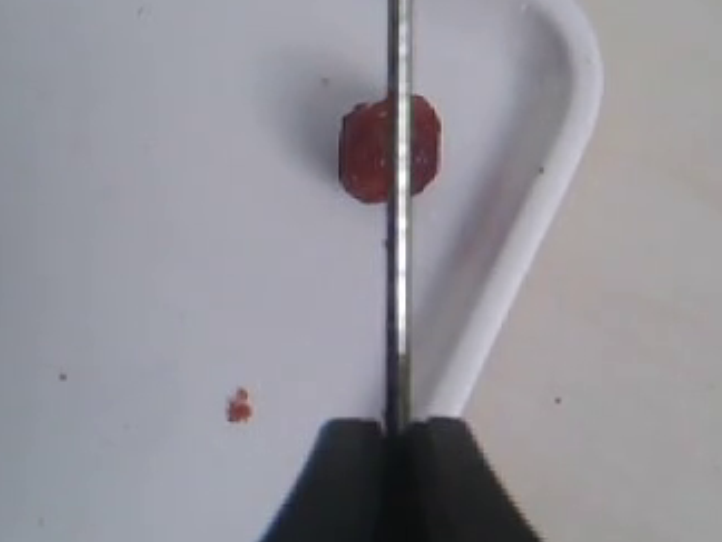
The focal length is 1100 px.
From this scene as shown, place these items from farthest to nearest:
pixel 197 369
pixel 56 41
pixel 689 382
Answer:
1. pixel 56 41
2. pixel 197 369
3. pixel 689 382

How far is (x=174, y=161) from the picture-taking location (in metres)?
0.250

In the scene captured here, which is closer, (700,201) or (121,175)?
(700,201)

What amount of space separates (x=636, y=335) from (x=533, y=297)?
0.022 meters

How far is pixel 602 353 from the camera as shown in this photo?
222 millimetres

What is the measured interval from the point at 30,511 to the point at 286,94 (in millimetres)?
105

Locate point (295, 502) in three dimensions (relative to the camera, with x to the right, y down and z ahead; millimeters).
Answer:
(-6, 20, 99)

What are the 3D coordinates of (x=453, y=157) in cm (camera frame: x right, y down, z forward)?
(2.0, -2.5, 23.6)

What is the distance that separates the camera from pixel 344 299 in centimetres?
23.4

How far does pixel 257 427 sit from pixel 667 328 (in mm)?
86

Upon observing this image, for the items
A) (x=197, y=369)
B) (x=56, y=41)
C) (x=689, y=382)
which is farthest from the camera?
(x=56, y=41)

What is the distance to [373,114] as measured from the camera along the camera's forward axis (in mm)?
223

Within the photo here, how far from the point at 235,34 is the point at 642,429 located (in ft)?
0.415

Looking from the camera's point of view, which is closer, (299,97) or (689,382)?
(689,382)

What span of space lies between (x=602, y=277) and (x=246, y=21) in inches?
4.00

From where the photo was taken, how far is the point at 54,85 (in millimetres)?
261

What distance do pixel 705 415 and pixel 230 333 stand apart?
0.323 feet

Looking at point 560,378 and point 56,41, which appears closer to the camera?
point 560,378

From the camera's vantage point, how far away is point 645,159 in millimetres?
229

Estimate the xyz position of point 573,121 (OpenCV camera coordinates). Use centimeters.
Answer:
(4.4, -3.1, 22.5)

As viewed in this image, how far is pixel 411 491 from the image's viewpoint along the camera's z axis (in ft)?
0.331

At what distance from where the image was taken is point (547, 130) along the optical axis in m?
0.229

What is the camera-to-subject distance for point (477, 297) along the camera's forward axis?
22.2 cm
